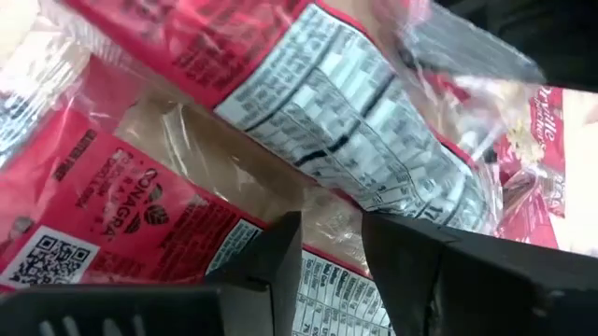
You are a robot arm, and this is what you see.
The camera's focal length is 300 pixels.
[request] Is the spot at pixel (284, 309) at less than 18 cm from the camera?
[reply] yes
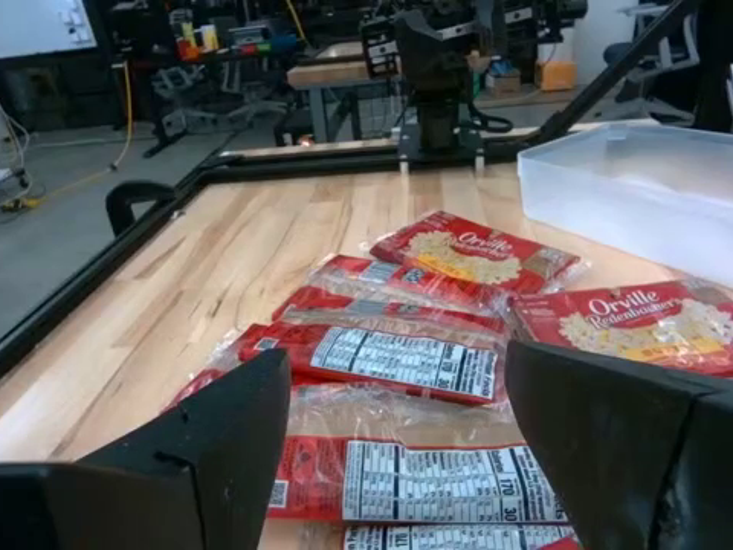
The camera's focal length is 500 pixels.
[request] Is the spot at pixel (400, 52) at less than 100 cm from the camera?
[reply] yes
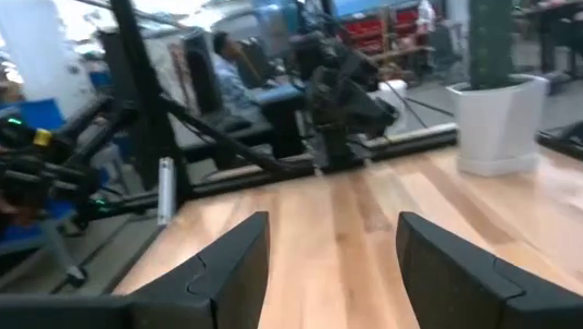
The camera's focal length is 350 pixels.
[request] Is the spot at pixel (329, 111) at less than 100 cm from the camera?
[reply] yes
